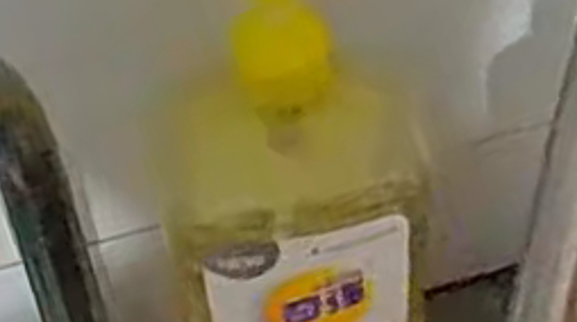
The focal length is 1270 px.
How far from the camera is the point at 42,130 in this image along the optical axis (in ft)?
1.242

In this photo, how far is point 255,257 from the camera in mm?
470

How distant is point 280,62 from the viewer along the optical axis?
45.2 cm

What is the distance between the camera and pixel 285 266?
476mm

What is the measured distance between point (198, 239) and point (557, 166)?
21.9cm

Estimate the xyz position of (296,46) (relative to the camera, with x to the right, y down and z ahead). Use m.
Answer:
(0.003, -0.041, 0.451)

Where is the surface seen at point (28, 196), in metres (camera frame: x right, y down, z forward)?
(-0.082, 0.011, 0.399)

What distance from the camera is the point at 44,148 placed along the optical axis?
1.256 ft

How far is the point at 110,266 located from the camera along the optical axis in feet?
1.914

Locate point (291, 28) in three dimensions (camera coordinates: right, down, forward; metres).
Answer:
(0.001, -0.047, 0.450)

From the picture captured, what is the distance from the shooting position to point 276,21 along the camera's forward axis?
0.448m

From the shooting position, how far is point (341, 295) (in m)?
0.493

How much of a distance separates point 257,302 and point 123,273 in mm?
118

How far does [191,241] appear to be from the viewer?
1.529 ft
